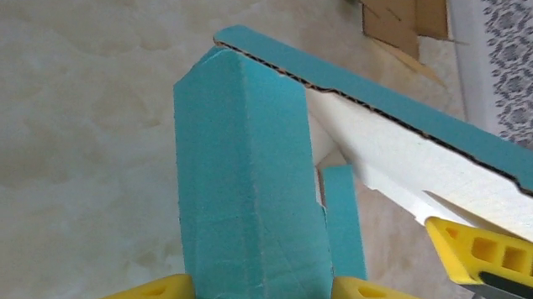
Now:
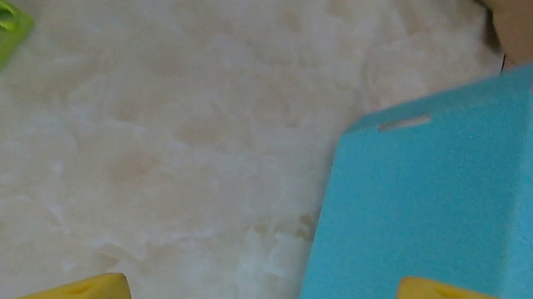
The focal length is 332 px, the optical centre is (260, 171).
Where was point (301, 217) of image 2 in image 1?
hidden
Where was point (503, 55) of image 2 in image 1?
[361, 5]
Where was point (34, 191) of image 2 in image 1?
out of view
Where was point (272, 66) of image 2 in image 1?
[107, 56]
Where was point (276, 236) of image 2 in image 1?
[168, 260]
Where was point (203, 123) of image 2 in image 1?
[21, 152]
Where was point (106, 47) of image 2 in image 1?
out of view
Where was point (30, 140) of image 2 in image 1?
out of view
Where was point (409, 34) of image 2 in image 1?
out of view
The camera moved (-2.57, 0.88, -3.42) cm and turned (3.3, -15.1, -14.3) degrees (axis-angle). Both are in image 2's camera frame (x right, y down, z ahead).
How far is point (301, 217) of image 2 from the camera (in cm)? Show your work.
In image 1: hidden, so can't triangulate
Depth by eye ≈ 23.9 cm
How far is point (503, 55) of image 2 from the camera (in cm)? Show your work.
In image 1: (361, 5)
Lens distortion: small
Corrected for the turn = (361, 5) rotated by (-3.3, 15.1, 14.3) degrees = (505, 51)
Disparity in y = 51 - 55 = -4 px, too small to triangulate
Depth by eye ≈ 36.5 cm
